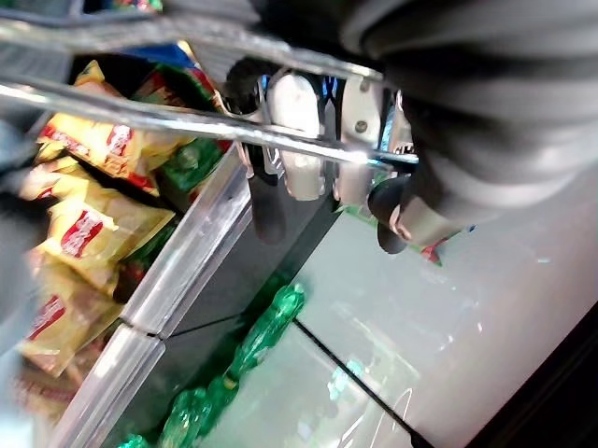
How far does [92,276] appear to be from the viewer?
52.6cm

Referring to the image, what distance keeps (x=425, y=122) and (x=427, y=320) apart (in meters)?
0.56

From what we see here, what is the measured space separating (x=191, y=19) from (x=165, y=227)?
55.8 cm

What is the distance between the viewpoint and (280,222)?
0.435 ft

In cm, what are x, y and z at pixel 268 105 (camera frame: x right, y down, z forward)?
(-1.2, -4.3, 9.4)

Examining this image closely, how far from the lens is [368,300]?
0.58 meters

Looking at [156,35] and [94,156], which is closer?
[156,35]

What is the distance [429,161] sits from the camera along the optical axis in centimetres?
6.9

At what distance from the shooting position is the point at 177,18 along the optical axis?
0.07 metres

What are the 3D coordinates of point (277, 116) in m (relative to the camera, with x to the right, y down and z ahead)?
(-0.009, -0.040, 0.095)

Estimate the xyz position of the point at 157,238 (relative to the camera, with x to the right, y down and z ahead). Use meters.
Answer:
(-0.286, -0.004, 0.567)

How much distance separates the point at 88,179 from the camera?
19.42 inches

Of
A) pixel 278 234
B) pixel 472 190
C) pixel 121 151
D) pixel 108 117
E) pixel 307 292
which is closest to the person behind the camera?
pixel 472 190

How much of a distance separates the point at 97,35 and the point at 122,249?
544 mm

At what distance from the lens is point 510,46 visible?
4.3 cm

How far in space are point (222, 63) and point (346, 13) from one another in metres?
0.04

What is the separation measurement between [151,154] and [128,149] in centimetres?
3.1

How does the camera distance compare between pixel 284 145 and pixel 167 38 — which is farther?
pixel 284 145

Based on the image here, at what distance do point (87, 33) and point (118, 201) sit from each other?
518 mm

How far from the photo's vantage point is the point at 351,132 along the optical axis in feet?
0.33

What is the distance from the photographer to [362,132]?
3.90 inches

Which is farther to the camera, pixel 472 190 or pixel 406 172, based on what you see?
pixel 406 172

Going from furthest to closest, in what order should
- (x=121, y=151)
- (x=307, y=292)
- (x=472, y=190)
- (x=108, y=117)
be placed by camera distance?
(x=307, y=292) → (x=121, y=151) → (x=108, y=117) → (x=472, y=190)
